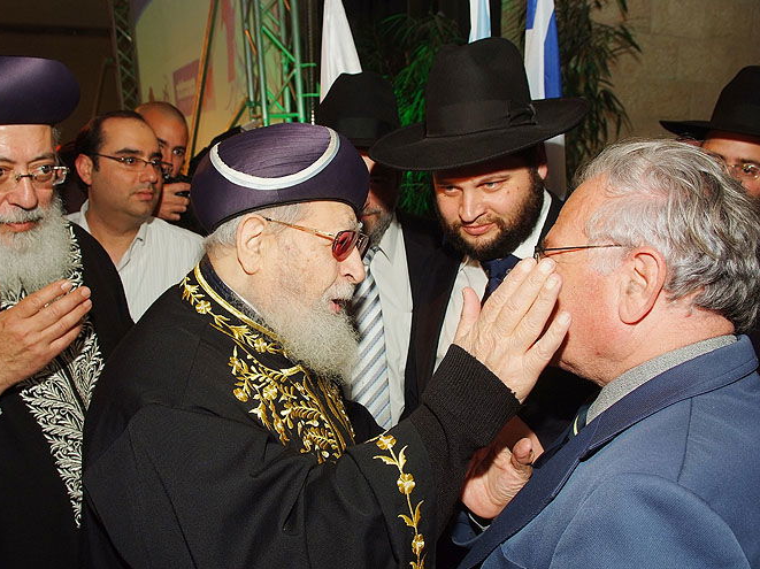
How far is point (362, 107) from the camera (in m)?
1.345
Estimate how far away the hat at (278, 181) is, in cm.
90.0
